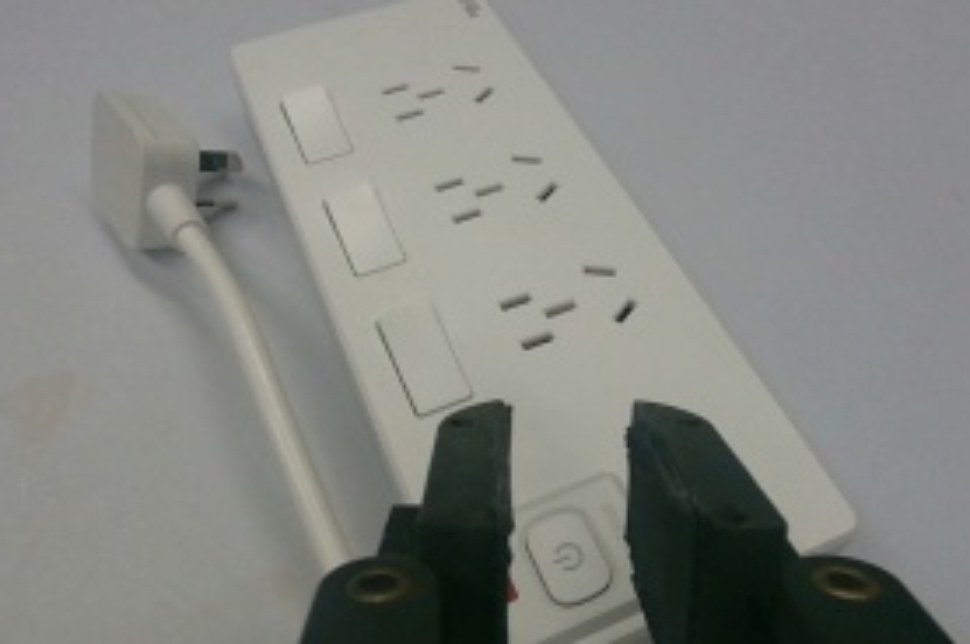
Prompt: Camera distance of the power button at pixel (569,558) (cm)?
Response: About 14.9 cm.

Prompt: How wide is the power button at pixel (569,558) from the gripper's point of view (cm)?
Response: About 1.3 cm.

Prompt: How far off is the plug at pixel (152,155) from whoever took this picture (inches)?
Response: About 7.7 in.

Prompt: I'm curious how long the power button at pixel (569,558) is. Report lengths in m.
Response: About 0.018 m.

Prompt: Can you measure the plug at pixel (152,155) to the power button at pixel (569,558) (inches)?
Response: About 5.8 in.

